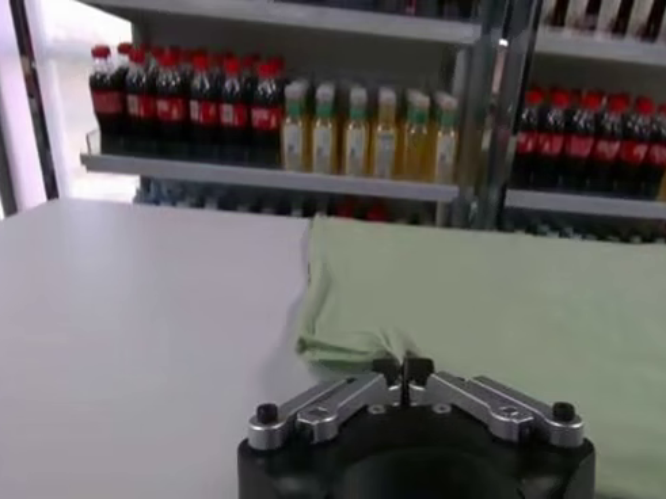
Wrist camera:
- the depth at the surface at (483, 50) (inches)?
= 36.8
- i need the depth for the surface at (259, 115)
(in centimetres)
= 105.0
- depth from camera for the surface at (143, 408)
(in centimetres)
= 26.4
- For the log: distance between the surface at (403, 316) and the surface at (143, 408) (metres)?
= 0.201
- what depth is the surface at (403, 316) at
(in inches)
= 14.5
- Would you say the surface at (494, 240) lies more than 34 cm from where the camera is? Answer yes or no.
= yes
